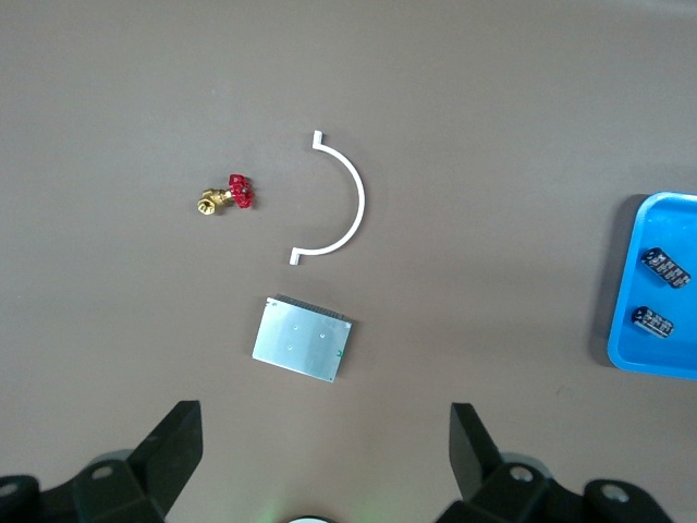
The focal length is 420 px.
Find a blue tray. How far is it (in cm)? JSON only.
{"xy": [667, 218], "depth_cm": 60.8}
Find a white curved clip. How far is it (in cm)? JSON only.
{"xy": [296, 253], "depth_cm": 62.8}
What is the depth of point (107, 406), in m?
0.70
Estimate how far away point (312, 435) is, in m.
0.69
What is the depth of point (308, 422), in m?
0.69
